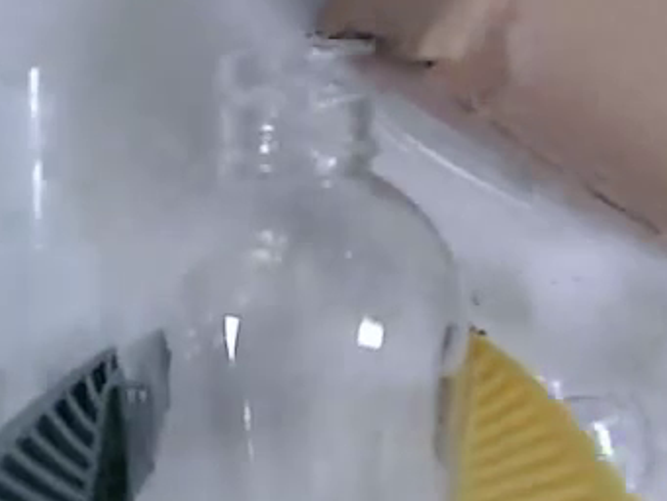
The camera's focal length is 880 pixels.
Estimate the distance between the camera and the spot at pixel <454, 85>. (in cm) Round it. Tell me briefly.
14 cm.
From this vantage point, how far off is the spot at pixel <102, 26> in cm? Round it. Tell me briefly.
Roughly 12 cm.
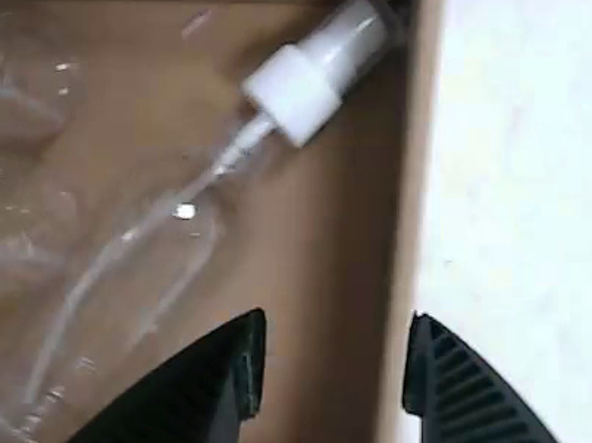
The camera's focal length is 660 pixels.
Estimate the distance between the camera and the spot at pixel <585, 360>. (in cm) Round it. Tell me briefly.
19 cm.
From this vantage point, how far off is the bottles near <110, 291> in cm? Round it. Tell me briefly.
Roughly 22 cm.
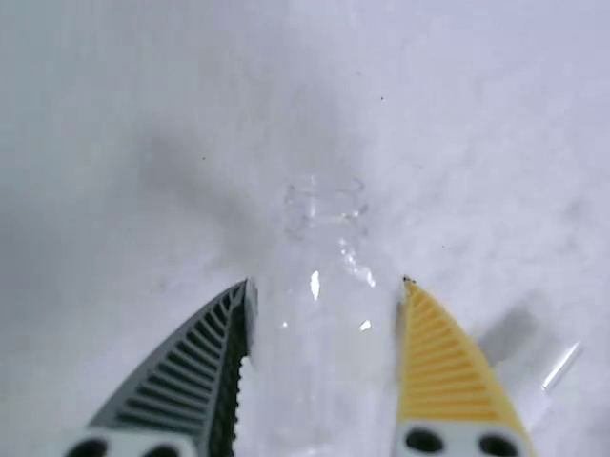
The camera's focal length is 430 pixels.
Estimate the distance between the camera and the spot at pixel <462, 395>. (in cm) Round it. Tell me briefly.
9 cm.
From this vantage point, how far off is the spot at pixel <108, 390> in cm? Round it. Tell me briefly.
Roughly 14 cm.
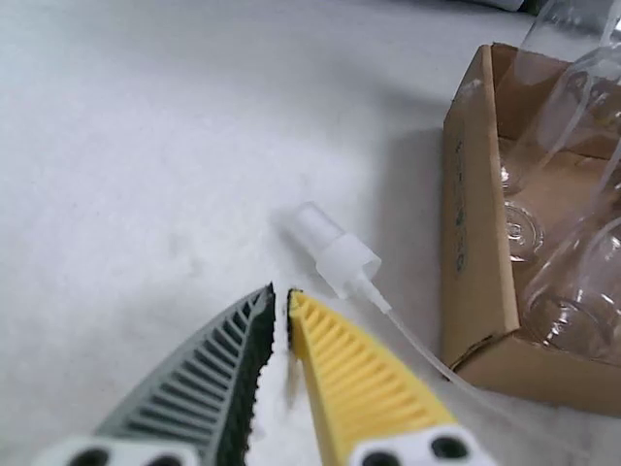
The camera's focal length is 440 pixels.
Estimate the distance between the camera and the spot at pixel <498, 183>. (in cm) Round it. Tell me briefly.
17 cm.
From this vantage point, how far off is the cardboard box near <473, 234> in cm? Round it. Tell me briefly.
Roughly 18 cm.
